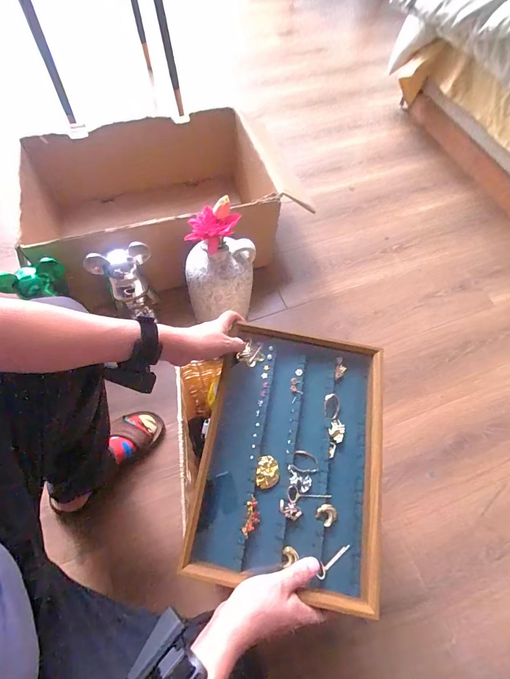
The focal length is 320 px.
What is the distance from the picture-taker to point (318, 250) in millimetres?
1082

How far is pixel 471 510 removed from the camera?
0.753m

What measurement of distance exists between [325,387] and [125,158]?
906 mm

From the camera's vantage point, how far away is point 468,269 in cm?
107.7

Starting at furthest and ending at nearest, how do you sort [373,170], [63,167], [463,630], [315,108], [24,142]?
[315,108]
[373,170]
[63,167]
[24,142]
[463,630]

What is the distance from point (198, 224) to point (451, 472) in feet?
2.678

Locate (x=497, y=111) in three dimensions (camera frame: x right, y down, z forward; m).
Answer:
(0.779, -0.737, 1.099)

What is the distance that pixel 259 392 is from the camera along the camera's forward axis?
19.87 inches

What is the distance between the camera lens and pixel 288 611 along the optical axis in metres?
0.355

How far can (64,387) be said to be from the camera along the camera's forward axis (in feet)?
1.360

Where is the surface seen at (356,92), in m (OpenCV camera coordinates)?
(0.450, -1.113, 1.492)

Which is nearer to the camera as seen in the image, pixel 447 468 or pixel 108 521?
pixel 108 521

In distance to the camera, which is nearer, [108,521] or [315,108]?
[108,521]

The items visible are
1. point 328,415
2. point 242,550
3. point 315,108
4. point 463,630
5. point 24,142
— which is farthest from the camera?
point 315,108

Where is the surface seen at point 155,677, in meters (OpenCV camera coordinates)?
(-0.102, 0.344, 0.310)

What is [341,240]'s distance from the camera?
1098 mm

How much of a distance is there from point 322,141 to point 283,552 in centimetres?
138.8

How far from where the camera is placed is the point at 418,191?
1219 mm

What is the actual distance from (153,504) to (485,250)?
4.211 ft

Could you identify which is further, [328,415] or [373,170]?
[373,170]

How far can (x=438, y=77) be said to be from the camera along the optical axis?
1.247 metres

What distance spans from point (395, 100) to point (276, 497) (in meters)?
1.728

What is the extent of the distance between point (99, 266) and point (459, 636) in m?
1.057
